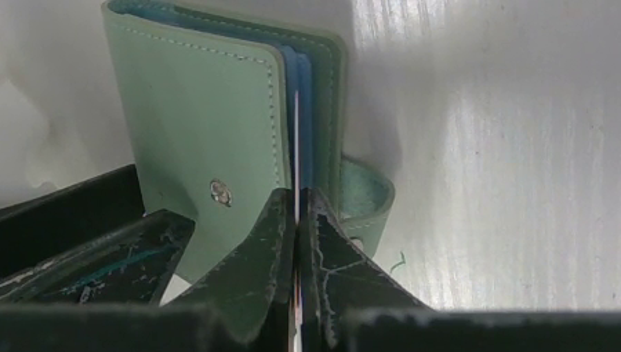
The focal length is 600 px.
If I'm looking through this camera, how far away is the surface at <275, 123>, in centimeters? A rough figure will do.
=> 16
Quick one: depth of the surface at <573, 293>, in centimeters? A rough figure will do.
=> 18
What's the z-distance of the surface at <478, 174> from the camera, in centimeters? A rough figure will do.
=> 17
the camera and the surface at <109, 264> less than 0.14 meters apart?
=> no
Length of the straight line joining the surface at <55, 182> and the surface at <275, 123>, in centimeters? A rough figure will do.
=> 17
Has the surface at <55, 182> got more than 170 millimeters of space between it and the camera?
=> yes
